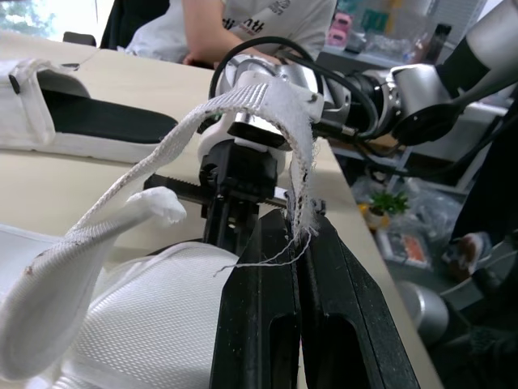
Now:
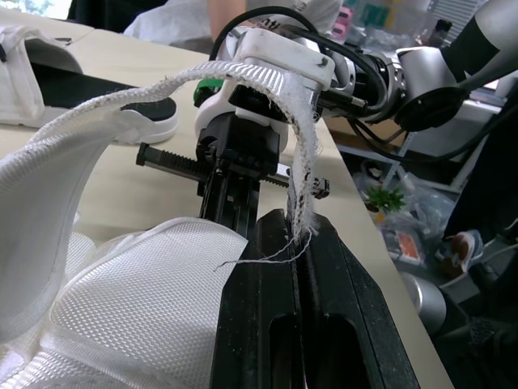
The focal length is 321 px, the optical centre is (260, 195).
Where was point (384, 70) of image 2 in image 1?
[378, 90]
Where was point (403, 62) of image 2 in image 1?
[398, 81]
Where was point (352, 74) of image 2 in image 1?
[347, 95]
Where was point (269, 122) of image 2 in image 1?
[267, 149]
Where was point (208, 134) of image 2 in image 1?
[210, 161]
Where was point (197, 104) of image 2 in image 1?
[199, 131]
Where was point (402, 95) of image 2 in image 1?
[397, 112]
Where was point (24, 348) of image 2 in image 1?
[48, 374]
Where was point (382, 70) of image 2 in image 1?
[377, 89]
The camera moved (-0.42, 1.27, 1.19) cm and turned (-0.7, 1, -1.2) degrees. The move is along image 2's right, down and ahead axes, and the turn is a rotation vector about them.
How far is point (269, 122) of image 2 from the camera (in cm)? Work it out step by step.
In image 1: (267, 149)
Lens distortion: small
Without the rotation = (267, 149) rotated by (0.7, -1, 1.2) degrees = (262, 145)
Shift in y = 145 - 122 = 23 px
Pixels from centre = 145 - 195 = -50 px
Depth = (focal length * move down - pixels from centre * move ahead) / shift = (321 * 1.27 - (-50) * 1.19) / 23 = (407.67 - (-59.5)) / 23 = 467.17 / 23 = 20.3 cm
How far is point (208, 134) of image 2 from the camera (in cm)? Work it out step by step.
In image 1: (210, 161)
Lens distortion: small
Without the rotation = (210, 161) rotated by (0.7, -1, 1.2) degrees = (205, 156)
Shift in y = 156 - 134 = 22 px
Pixels from centre = 156 - 195 = -39 px
Depth = (focal length * move down - pixels from centre * move ahead) / shift = (321 * 1.27 - (-39) * 1.19) / 22 = (407.67 - (-46.41)) / 22 = 454.08 / 22 = 20.6 cm
